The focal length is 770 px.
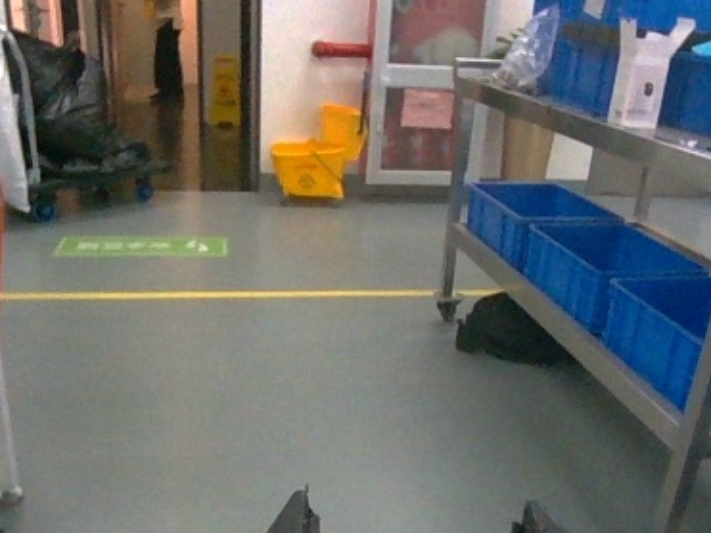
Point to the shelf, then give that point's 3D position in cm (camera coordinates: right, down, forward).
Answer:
(679, 158), at (62.8, -20.7, 153.2)

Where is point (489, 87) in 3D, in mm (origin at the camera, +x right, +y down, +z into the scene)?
(417, -554, 2484)

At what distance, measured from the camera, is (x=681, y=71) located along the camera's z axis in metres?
1.88

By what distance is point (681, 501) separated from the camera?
1.50 m

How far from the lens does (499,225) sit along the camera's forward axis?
248.1cm

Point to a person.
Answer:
(165, 14)

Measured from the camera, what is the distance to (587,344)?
1.87 m

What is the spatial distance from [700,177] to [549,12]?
3.719 feet

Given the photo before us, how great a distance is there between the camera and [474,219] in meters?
2.68

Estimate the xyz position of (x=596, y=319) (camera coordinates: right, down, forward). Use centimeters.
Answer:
(59.4, 13.4, 190.2)

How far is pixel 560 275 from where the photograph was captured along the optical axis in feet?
6.82

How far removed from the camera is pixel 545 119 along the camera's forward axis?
6.930ft

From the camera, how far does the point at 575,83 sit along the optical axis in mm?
2195
